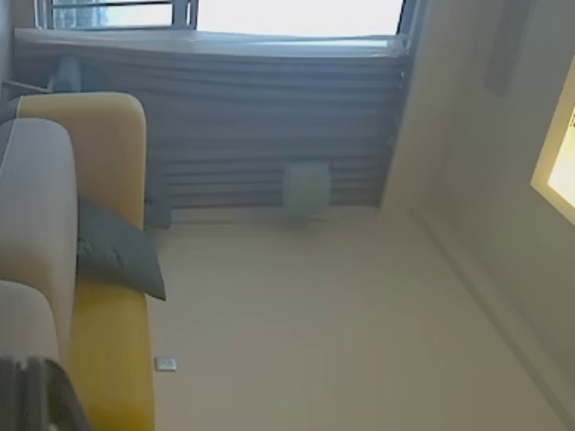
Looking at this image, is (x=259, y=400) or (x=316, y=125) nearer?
(x=259, y=400)

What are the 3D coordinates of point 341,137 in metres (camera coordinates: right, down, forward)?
(0.291, -0.469, 4.790)

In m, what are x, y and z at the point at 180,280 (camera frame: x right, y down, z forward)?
(-0.563, 0.340, 3.919)

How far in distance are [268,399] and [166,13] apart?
2.505m

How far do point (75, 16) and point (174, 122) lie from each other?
2.865 ft

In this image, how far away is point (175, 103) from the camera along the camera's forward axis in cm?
432.5

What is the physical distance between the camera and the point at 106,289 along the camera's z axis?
296.5cm

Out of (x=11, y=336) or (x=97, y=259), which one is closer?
(x=11, y=336)

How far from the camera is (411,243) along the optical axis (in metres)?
4.860

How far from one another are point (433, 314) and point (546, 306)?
0.534 m

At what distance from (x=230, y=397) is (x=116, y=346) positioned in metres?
0.737

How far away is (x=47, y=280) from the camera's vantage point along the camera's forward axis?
208.3cm

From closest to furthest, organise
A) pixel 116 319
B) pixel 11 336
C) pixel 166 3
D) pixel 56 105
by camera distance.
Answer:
pixel 11 336 < pixel 116 319 < pixel 56 105 < pixel 166 3

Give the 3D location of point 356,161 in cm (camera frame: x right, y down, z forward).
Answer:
(38.4, -33.0, 488.6)

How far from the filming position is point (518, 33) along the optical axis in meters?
4.614

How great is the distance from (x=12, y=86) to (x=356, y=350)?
2.122m

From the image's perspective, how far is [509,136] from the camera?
4.596 metres

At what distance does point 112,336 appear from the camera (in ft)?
8.790

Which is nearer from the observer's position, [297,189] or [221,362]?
[221,362]

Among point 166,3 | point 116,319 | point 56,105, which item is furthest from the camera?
point 166,3

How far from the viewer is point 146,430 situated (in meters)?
2.425

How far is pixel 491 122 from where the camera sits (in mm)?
4748

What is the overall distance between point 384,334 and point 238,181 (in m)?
1.353
